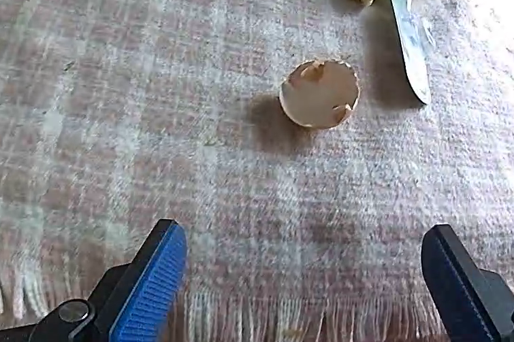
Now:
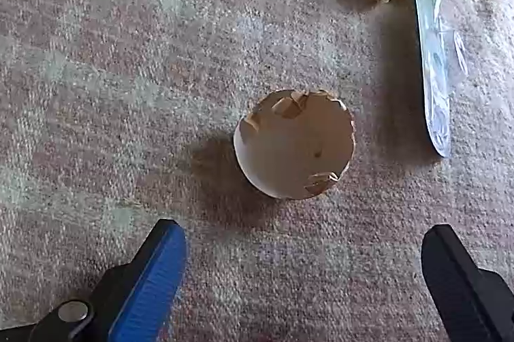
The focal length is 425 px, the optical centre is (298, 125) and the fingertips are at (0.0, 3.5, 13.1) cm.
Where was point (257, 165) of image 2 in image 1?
[296, 110]
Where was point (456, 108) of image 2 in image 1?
[432, 73]
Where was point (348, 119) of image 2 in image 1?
[353, 75]
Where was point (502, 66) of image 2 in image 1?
[468, 43]
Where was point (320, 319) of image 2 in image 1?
[354, 208]
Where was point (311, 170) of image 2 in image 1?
[333, 108]
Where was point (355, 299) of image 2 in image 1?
[375, 195]
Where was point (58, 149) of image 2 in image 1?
[159, 113]
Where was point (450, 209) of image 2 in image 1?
[437, 139]
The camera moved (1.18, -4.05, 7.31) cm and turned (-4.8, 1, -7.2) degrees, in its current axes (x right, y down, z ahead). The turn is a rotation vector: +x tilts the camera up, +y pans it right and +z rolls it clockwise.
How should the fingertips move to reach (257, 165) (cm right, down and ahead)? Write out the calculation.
In image 1: (296, 110)
Lens distortion: small
With the camera's turn undone = (296, 110) rotated by (4.8, -1, 7.2) degrees = (293, 74)
Disparity in y = 74 - 165 = -91 px
Pixels from centre = 74 - 125 = -51 px
Depth = (focal length · move down - pixels from centre · move ahead) / disparity = (425 · (-4.05) - (-51) · 7.31) / (-91) = (-1721.25 - (-372.81)) / (-91) = -1348.44 / (-91) = 14.8 cm
Right of the camera = (x - centre x) · depth / focal length = (257 - 298) · 14.8 / 425 = -1.4 cm
Down from the camera = (y - centre y) · depth / focal length = (165 - 125) · 14.8 / 425 = 1.4 cm
From the fingertips = (right, down, depth) - fingertips = (-1.4, 1.4, 14.8) - (0.0, 3.5, 13.1) = (-1.4, -2.1, 1.7) cm
Would closing now pinch that exact spot? no
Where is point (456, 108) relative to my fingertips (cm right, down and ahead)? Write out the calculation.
In image 1: (432, 73)
Lens distortion: small
With the camera's turn undone = (432, 73) rotated by (4.8, -1, 7.2) degrees = (433, 54)
Disparity in y = 54 - 108 = -54 px
Pixels from centre = 54 - 125 = -71 px
Depth = (focal length · move down - pixels from centre · move ahead) / disparity = (425 · (-4.05) - (-71) · 7.31) / (-54) = (-1721.25 - (-519.01)) / (-54) = -1202.24 / (-54) = 22.3 cm
Right of the camera ≈ 8.7 cm
Down from the camera ≈ -0.9 cm
From the fingertips = (right, down, depth) - fingertips = (8.7, -0.9, 22.3) - (0.0, 3.5, 13.1) = (8.7, -4.4, 9.2) cm
Would closing now pinch that exact spot? no
